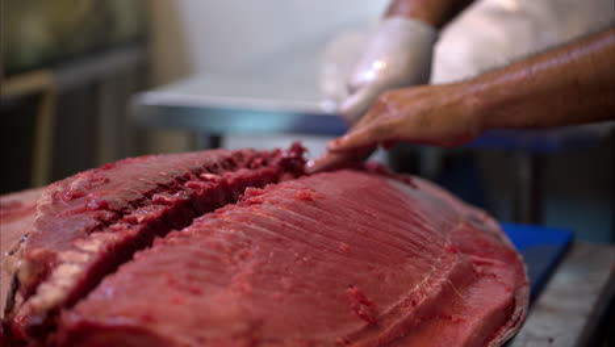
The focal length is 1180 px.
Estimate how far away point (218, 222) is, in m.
0.965
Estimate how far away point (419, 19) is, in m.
1.397
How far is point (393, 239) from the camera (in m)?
1.044
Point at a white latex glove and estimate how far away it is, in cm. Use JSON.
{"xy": [389, 63], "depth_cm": 131.0}
